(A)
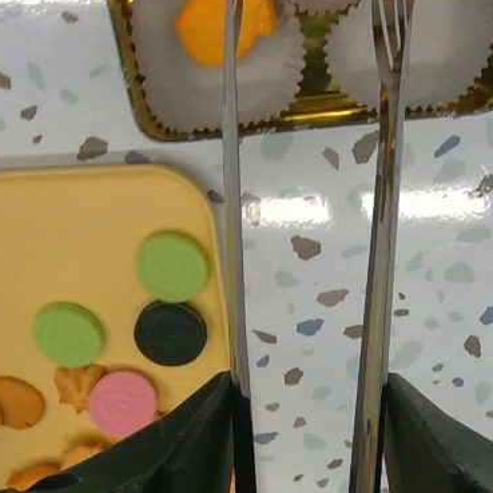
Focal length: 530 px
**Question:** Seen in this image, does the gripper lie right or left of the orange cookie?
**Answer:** right

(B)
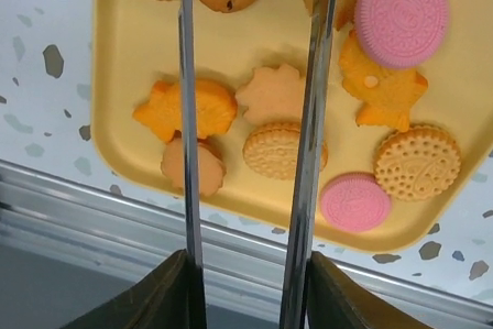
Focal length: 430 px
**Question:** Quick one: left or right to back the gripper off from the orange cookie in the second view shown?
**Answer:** left

